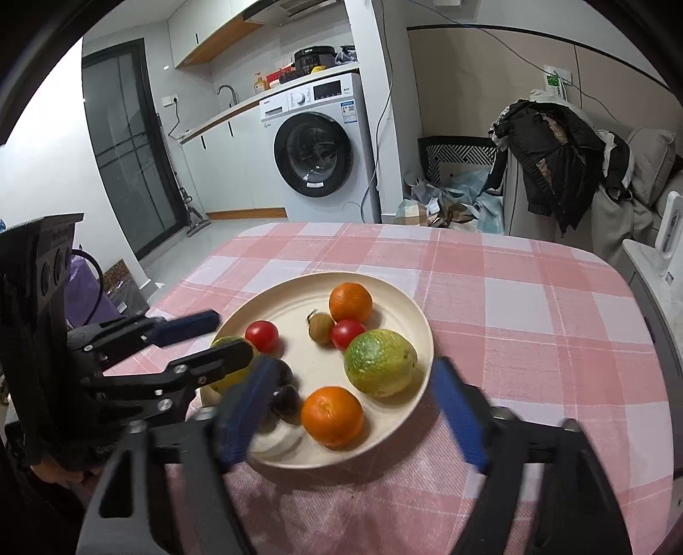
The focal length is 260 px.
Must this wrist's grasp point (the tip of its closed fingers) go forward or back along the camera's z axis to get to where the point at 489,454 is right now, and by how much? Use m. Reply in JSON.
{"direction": "back", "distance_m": 0.073}

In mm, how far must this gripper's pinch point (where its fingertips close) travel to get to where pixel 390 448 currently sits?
81

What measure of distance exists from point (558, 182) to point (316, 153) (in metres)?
1.354

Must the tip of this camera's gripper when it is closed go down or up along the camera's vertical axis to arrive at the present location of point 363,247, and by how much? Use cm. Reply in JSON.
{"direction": "up", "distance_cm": 10.5}

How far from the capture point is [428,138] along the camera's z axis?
1.601m

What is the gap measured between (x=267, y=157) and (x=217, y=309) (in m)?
1.695

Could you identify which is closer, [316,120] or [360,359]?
[360,359]

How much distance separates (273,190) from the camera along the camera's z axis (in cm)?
180.3

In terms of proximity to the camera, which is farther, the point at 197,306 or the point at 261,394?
the point at 197,306

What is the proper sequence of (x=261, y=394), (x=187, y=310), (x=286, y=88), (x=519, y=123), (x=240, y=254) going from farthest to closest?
(x=286, y=88), (x=519, y=123), (x=240, y=254), (x=187, y=310), (x=261, y=394)

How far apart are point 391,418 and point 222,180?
2439mm

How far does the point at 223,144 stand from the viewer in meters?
1.707

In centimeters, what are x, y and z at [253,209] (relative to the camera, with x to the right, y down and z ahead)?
(-85.7, -72.8, 204.2)

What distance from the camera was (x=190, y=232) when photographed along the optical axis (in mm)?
2256

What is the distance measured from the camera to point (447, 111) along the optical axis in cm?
170.9

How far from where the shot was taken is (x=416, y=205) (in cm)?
129.2

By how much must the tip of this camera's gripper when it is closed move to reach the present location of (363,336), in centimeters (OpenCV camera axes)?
(0.6, -0.7, 5.1)

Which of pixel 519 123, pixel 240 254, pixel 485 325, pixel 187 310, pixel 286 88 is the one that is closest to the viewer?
pixel 485 325

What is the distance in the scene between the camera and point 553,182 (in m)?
0.608

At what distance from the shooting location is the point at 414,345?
21.3 centimetres

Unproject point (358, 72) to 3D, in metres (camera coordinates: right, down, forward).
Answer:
(0.028, -1.290, 1.112)

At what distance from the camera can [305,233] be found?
1.505ft

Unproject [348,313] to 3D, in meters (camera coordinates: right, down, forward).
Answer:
(-0.004, 0.017, 0.231)

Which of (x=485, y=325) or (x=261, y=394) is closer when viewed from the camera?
(x=261, y=394)

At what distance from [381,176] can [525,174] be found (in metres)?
0.940

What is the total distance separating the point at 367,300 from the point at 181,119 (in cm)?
304.8

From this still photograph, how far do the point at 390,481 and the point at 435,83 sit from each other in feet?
8.122
